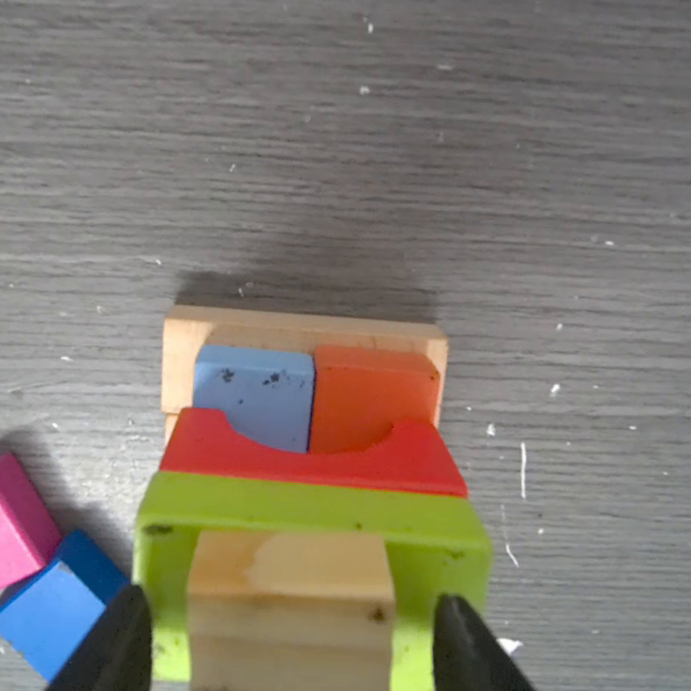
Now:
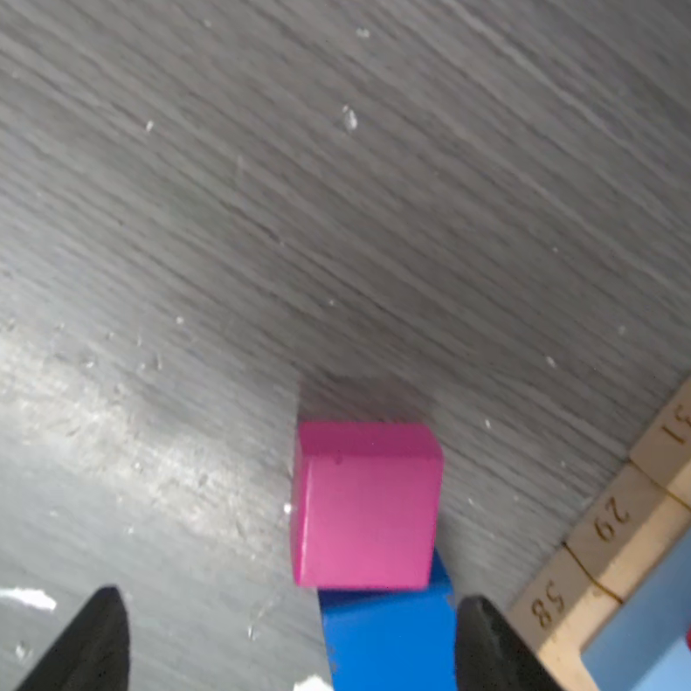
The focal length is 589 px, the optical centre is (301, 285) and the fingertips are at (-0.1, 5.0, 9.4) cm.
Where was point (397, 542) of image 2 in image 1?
[1, 548]
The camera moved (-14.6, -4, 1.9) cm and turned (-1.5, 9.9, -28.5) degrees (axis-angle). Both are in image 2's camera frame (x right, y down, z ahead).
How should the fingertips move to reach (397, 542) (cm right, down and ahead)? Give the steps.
Same point in image 1: (1, 548)
Lens distortion: small
With the camera's turn undone = (1, 548) rotated by (1.5, -9.9, 28.5) degrees = (-236, 341)
Parallax in x = -236 - 397 = -633 px
Pixels from centre = -236 - 301 = -537 px
Depth = (focal length * move right - pixels from centre * move ahead) / parallax = (589 * (-14.6) - (-537) * 1.9) / (-633) = (-8599.4 - (-1020.3)) / (-633) = -7579.1 / (-633) = 12.0 cm
Right of the camera: about 2.0 cm
Down from the camera: about 4.9 cm
Offset = (right, down, depth) - fingertips = (2.0, 4.9, 12.0) - (-0.1, 5.0, 9.4) = (2.1, -0.1, 2.6) cm
Is that point where the fingertips would close? no
